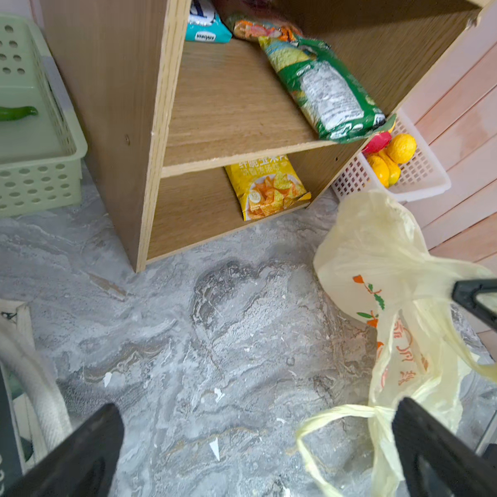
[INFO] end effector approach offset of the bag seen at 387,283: 7 inches
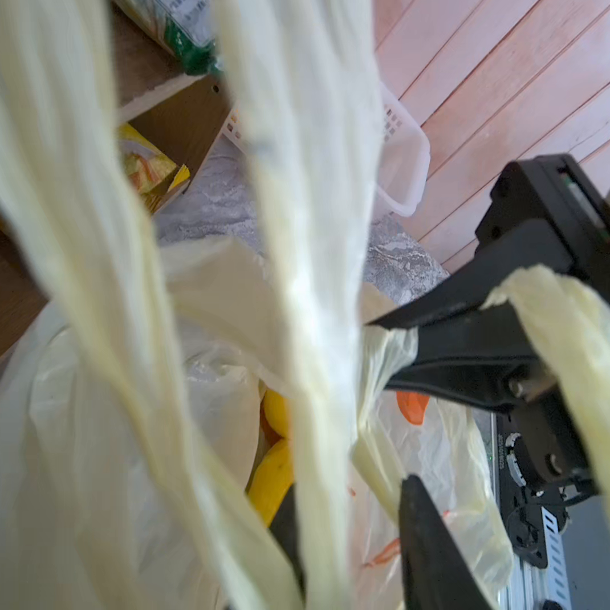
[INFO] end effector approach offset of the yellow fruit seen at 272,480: 5 inches
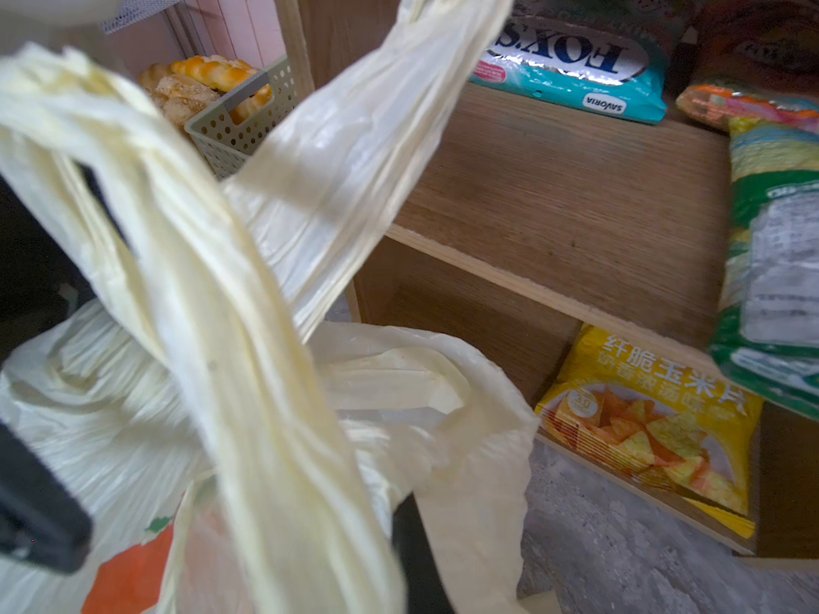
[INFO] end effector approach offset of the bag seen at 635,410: 5 inches
